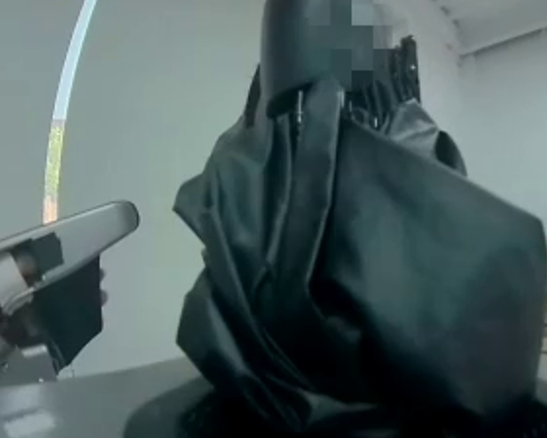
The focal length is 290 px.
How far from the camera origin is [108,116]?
3.418 ft

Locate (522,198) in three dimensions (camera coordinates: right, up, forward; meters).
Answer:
(1.970, 0.146, 1.795)

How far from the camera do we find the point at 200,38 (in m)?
1.187

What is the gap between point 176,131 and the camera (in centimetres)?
117.1

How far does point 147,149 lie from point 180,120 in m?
0.174

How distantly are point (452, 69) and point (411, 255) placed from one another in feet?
9.359

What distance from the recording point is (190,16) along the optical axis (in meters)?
1.155

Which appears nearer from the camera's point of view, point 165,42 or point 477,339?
point 477,339

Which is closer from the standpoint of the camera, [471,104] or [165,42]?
[165,42]

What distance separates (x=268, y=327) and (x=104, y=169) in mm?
1164

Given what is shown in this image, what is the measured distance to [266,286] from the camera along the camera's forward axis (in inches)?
2.77

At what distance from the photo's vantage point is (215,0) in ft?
3.958

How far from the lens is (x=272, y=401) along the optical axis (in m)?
0.069

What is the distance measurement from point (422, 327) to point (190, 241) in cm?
119.5

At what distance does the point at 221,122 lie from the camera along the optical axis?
1258mm

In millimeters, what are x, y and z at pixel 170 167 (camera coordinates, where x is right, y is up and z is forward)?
(-399, 193, 1163)

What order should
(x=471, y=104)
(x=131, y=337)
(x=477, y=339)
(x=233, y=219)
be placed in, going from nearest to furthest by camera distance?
(x=477, y=339) < (x=233, y=219) < (x=131, y=337) < (x=471, y=104)

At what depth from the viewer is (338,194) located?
0.215 feet

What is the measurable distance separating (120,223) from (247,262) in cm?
16.2

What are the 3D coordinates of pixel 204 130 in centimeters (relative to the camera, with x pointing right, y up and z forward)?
(-29.5, 35.8, 122.4)

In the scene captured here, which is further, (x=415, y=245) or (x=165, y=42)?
(x=165, y=42)

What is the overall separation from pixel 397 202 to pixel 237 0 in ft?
5.240

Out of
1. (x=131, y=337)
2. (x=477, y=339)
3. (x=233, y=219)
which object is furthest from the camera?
(x=131, y=337)
